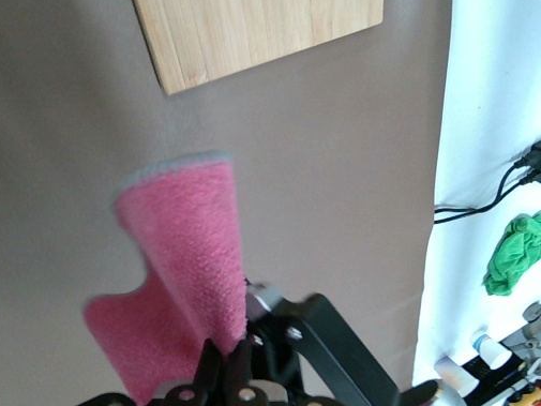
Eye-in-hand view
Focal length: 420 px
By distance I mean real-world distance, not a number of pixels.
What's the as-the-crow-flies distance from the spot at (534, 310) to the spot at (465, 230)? 66.5 cm
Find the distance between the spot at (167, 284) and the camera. 15.2 cm
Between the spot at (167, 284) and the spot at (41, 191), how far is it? 28.2 cm
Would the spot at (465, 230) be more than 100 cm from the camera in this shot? No
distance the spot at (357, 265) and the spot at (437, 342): 51.2 cm
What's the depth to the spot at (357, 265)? 68.0 cm
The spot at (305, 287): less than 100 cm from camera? Yes
